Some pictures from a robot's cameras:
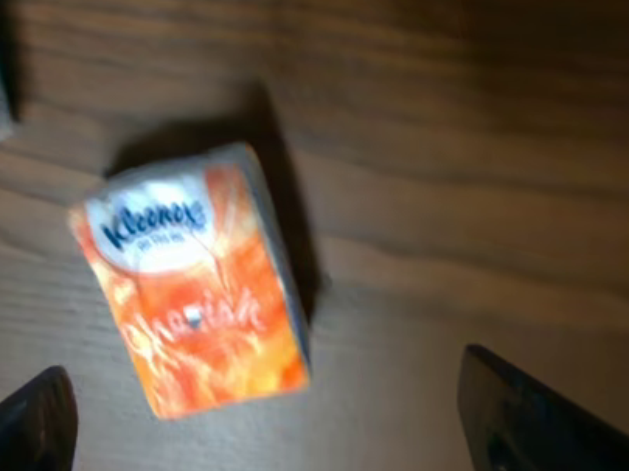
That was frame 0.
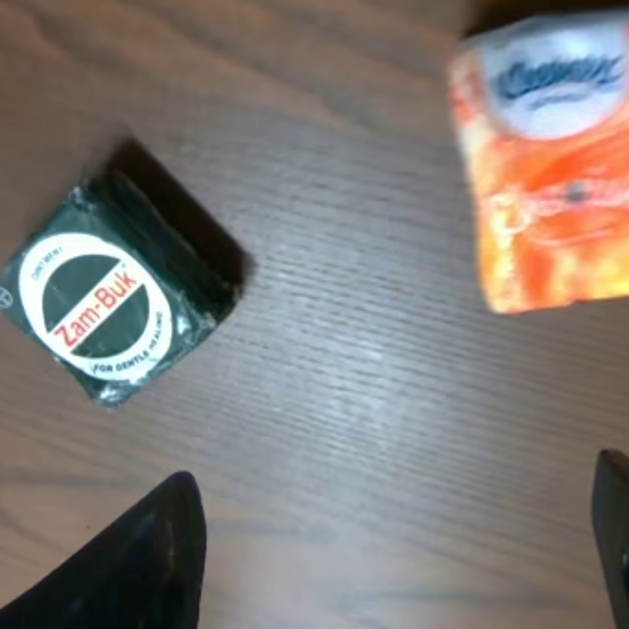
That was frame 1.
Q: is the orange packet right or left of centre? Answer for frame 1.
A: Right
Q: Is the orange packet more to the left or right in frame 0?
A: Left
